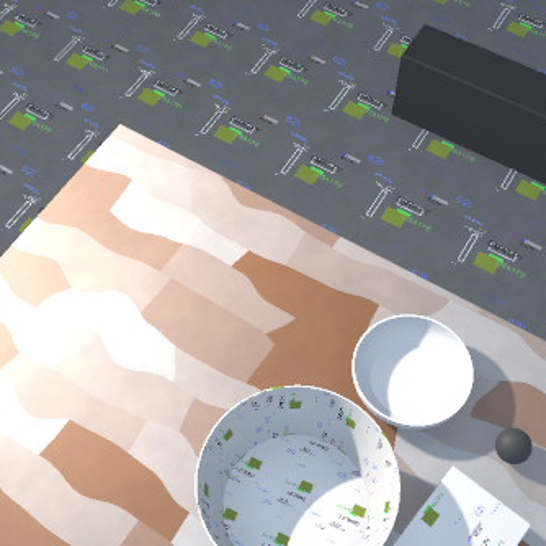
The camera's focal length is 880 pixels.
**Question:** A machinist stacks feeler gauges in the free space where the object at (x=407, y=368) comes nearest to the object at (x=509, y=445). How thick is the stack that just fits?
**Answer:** Roughly 5 centimetres.

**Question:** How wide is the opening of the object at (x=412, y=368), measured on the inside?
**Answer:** Roughly 13 centimetres.

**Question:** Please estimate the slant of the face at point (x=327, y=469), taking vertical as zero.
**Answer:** Roughly 90 deg.

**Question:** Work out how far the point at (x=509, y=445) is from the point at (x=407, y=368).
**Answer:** Roughly 15 centimetres.

